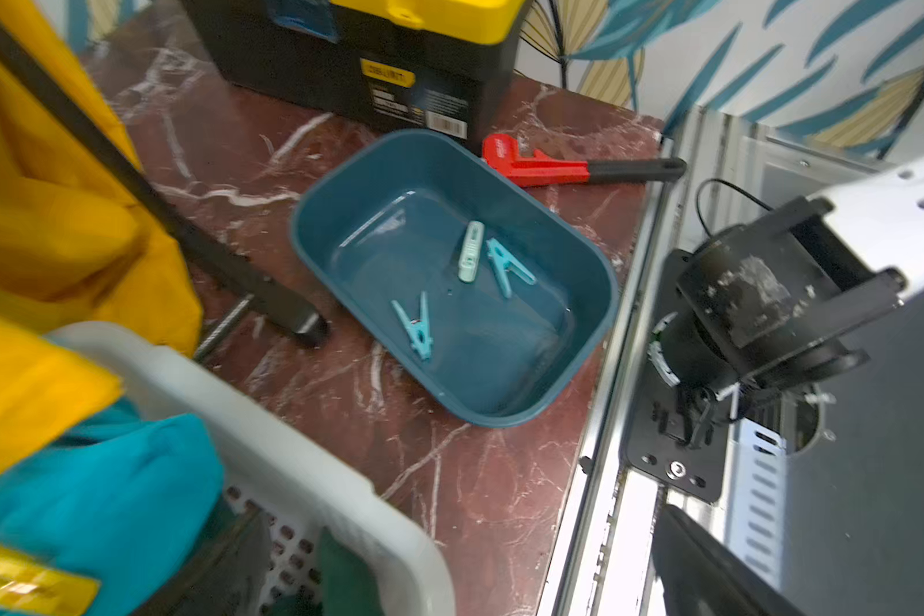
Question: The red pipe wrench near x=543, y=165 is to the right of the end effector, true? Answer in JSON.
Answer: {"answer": true}

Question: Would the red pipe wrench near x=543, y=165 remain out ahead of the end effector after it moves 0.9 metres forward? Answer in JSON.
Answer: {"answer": false}

